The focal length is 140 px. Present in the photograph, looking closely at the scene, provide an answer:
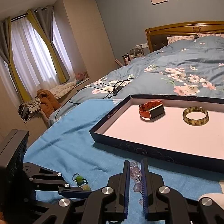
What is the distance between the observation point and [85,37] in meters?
2.433

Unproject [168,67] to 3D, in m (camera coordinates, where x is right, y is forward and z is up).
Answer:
(0.357, 0.828, 0.304)

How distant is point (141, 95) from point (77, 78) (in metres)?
2.557

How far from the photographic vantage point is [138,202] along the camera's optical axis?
0.165m

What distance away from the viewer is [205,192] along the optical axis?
0.431 ft

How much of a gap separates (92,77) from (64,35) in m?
1.109

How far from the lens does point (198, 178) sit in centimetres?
15.6

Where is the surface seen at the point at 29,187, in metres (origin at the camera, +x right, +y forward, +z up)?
(-0.134, 0.163, -0.108)

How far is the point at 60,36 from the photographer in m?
2.473

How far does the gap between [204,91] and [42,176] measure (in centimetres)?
66.7

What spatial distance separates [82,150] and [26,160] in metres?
0.234

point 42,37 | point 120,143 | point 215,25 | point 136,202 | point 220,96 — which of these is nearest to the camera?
point 136,202

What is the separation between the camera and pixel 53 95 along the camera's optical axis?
2.154m

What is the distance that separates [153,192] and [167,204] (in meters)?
0.013

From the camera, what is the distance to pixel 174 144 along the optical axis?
23.2 centimetres

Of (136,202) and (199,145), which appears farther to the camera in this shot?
(199,145)

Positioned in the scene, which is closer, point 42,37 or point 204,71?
point 204,71

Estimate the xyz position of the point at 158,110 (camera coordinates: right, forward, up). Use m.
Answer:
(0.113, 0.323, 0.004)

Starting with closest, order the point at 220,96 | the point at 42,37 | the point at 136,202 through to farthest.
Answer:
the point at 136,202
the point at 220,96
the point at 42,37

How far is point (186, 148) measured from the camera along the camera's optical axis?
21.5cm

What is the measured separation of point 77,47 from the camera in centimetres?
236.7

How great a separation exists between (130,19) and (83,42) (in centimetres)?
98.3

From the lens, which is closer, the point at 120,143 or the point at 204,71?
the point at 120,143
